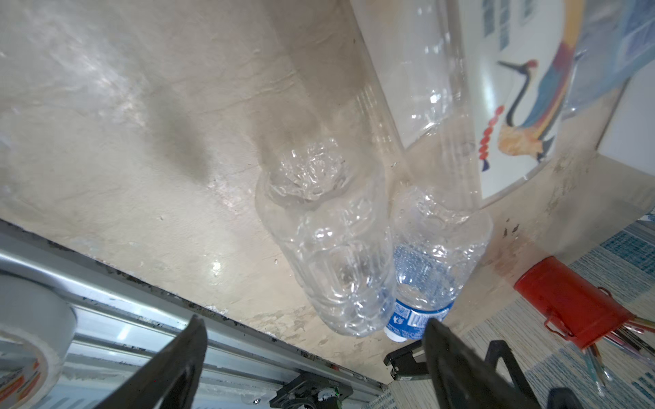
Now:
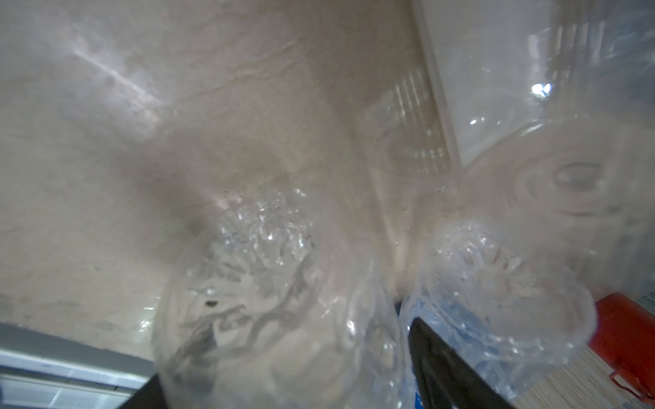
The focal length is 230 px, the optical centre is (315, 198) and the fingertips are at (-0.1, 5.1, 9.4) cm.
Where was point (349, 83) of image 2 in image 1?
[327, 95]
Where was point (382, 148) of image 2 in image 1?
[350, 136]
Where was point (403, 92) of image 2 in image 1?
[361, 100]
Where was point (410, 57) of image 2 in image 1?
[364, 79]
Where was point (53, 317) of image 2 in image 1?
[127, 256]
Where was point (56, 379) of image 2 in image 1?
[120, 315]
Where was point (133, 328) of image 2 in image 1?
[178, 268]
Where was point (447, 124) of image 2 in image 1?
[391, 119]
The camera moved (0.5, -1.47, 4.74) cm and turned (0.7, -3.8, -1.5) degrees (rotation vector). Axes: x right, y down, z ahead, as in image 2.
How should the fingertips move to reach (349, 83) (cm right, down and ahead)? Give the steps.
Same point in image 1: (327, 95)
Lens distortion: small, but non-square pixels can throw off triangulation
Estimated depth ≈ 7.5 cm
Right of the camera ≈ 1.1 cm
Down from the camera ≈ -3.5 cm
From the fingertips = (right, down, depth) − fingertips = (1.1, -3.5, 7.5) − (-0.1, 5.1, 9.4) = (1.2, -8.6, -1.9) cm
Between the fingers? no
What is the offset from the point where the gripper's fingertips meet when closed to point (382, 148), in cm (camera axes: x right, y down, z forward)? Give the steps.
Same point in image 1: (350, 136)
Lens distortion: small
Without the rotation = (350, 136) rotated by (-0.7, 3.8, 1.5) degrees = (367, 139)
Disparity in x = 367 − 382 = -15 px
Pixels from centre = 367 − 315 = 52 px
Depth = (focal length × move right − pixels from centre × move ahead) / disparity = (230 × 0.5 − 52 × 4.74) / (-15) = (115 − 246.48) / (-15) = -131.48 / (-15) = 8.8 cm
Right of the camera = (x − centre x) × depth / focal length = (382 − 315) × 8.8 / 230 = 2.6 cm
Down from the camera = (y − centre y) × depth / focal length = (148 − 198) × 8.8 / 230 = -1.9 cm
From the fingertips = (right, down, depth) − fingertips = (2.6, -1.9, 8.8) − (-0.1, 5.1, 9.4) = (2.7, -7.0, -0.6) cm
Between the fingers? no
